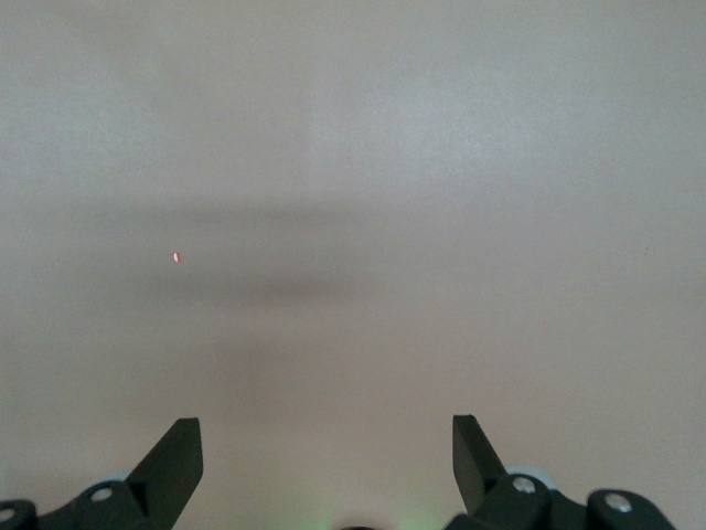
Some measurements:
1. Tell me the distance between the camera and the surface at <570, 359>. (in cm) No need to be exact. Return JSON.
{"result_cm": 63}
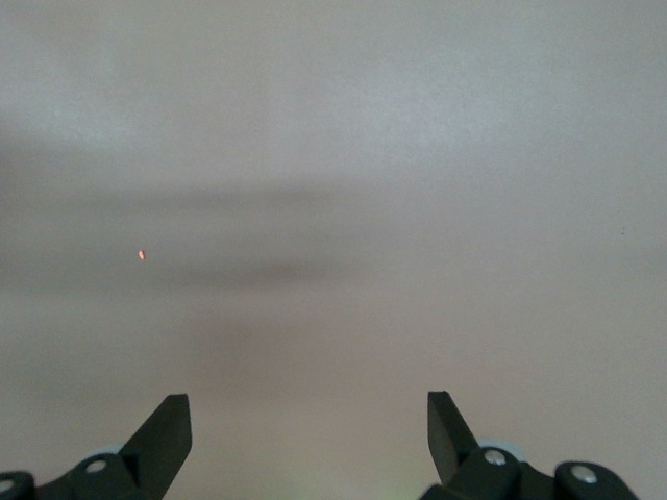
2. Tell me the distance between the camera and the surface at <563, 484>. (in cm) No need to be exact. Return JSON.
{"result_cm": 9}
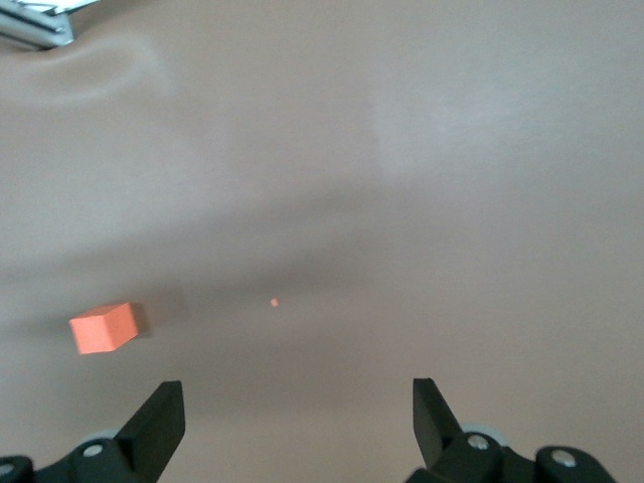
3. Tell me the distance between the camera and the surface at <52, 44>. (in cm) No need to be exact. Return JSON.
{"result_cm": 58}
